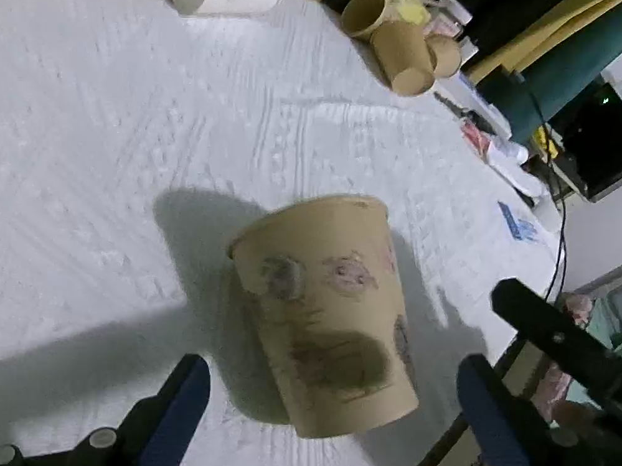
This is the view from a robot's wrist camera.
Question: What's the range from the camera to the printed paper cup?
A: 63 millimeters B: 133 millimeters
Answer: B

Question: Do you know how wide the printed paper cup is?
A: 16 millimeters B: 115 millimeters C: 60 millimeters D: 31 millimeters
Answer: C

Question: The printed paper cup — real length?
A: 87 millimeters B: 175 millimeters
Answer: A

